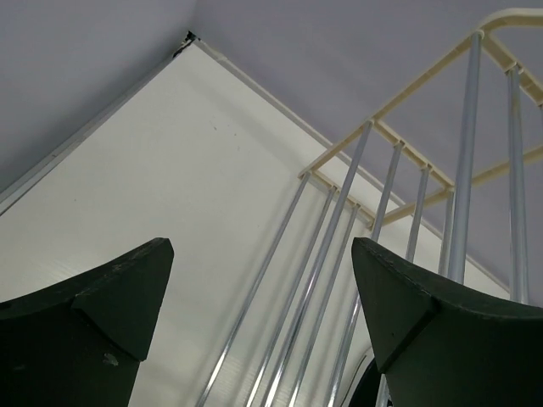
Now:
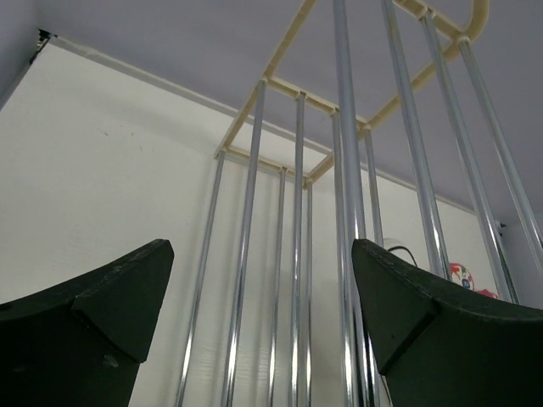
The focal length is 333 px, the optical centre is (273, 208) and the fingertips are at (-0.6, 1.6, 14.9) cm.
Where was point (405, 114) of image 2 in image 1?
[512, 183]
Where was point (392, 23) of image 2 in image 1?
[515, 103]
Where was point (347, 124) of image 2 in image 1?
[464, 177]
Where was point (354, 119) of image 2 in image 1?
[469, 175]
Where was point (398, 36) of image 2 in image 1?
[519, 115]
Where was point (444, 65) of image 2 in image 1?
out of view
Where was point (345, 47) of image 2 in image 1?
[473, 112]
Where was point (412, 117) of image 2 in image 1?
[519, 188]
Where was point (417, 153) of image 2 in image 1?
[518, 219]
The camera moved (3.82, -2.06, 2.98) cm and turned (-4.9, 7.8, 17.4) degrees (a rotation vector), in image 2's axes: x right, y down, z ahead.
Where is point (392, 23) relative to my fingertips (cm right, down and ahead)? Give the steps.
Same point in image 1: (515, 103)
Lens distortion: too large to triangulate
Estimated depth ≈ 29.8 cm
Right of the camera ≈ 10.7 cm
Down from the camera ≈ -16.8 cm
Offset = (right, down, depth) − fingertips = (10.7, -16.8, 29.8) − (-0.6, 1.6, 14.9) = (11.3, -18.4, 14.9) cm
Between the fingers? no
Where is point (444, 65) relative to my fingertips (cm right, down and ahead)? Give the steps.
Same point in image 1: out of view, so can't triangulate
Estimated depth ≈ 30.3 cm
Right of the camera ≈ 15.7 cm
Down from the camera ≈ -13.1 cm
Offset = (right, down, depth) − fingertips = (15.7, -13.1, 30.3) − (-0.6, 1.6, 14.9) = (16.3, -14.7, 15.4) cm
Between the fingers? no
